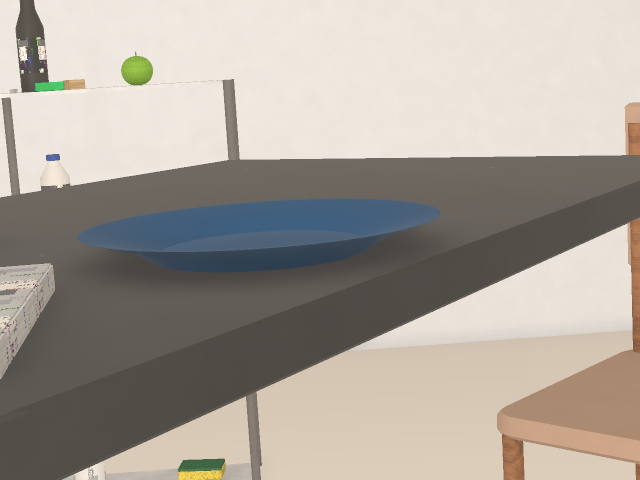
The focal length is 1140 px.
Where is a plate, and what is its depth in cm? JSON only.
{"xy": [259, 233], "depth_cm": 72.4}
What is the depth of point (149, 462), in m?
2.82
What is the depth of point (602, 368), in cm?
172.3
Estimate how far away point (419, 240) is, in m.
0.68
